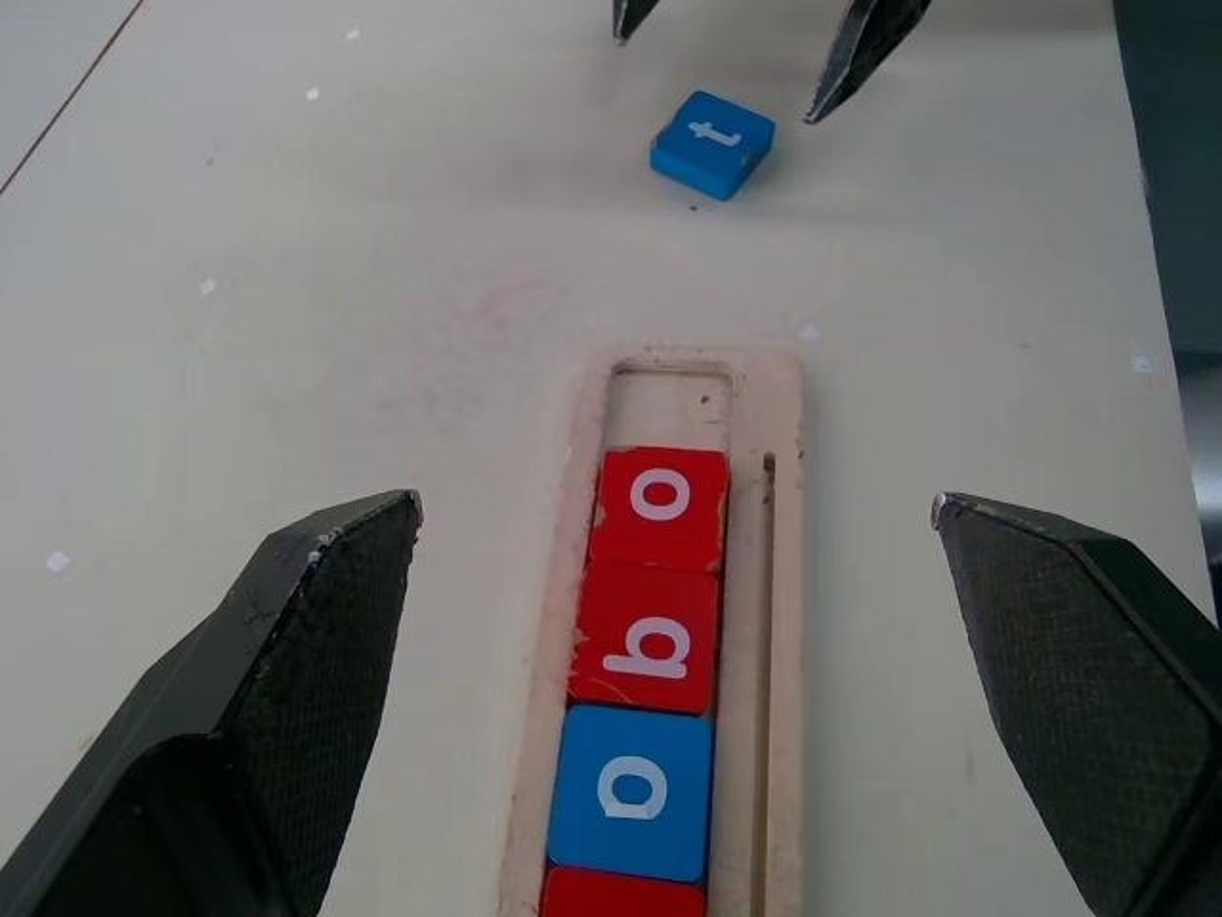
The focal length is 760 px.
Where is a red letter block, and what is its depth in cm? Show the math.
Pixel: (659, 514)
Opposite edges: (598, 501), (722, 513)
Size in pixels = √((722 - 598)² + (513 - 501)²) = 125 px
Physical size ≈ 2.9 cm
Distance = focal length × physical size / size in pixels = 760 × 2.9 / 125 = 17.6 cm
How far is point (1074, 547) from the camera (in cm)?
7.4
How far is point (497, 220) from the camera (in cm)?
24.0
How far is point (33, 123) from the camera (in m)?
0.282
